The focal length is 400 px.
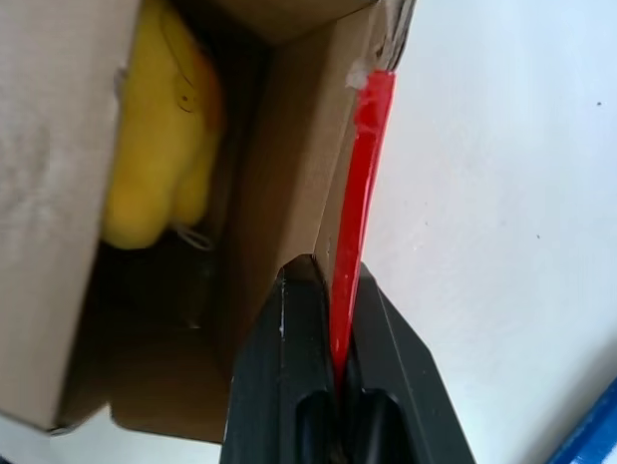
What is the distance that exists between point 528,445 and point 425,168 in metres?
0.139

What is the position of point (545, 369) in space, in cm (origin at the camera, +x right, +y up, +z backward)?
(11.0, -6.4, -18.4)

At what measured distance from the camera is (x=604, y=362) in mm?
182

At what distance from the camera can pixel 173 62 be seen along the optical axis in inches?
4.40

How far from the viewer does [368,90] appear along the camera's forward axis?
61 millimetres

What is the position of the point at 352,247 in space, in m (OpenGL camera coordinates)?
(0.007, -0.003, -0.064)

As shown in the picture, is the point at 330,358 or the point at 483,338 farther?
the point at 483,338

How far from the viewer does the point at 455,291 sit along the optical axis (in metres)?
0.187

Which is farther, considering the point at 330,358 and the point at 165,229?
the point at 165,229

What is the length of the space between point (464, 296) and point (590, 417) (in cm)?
7.9

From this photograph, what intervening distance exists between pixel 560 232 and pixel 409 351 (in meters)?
0.156

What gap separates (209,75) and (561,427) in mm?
214

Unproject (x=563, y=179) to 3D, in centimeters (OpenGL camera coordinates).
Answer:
(11.7, 2.4, -18.2)

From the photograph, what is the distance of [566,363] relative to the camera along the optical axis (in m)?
0.184

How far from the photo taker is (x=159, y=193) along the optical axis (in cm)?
11.2

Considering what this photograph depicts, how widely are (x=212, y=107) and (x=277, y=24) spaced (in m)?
0.034

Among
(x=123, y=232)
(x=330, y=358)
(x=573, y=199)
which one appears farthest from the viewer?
(x=573, y=199)

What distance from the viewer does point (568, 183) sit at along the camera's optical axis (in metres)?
0.182

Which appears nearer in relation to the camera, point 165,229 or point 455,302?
point 165,229

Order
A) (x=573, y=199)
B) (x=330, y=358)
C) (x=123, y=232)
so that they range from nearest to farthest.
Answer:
(x=330, y=358) → (x=123, y=232) → (x=573, y=199)

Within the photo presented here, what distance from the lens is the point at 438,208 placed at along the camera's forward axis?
18.6cm

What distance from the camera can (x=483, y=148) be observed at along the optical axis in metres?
0.184

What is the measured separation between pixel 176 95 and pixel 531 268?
0.552 ft
